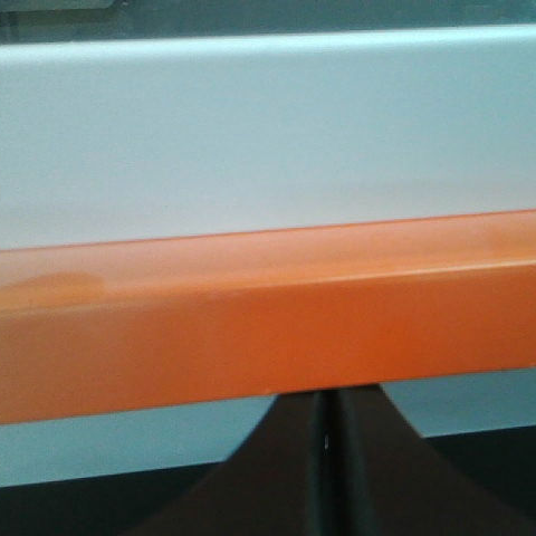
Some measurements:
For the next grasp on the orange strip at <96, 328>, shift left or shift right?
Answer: left
